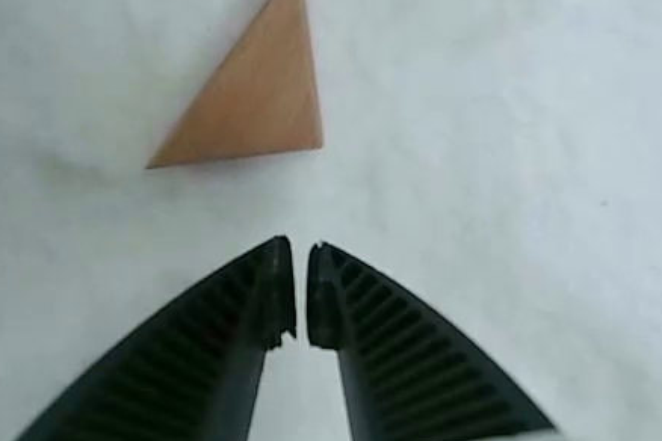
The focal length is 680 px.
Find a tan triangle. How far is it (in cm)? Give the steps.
Position in the image: (256, 107)
Endpoints: (220, 63), (323, 138)
Apparent size = sqrt((323 - 220)**2 + (138 - 63)**2) = 127 px
Actual size ~ 2.6 cm
Distance = focal length * actual size / apparent size = 680 * 2.6 / 127 = 13.9 cm
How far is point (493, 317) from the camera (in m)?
0.162
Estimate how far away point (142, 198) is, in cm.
15.4
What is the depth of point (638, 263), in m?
0.159
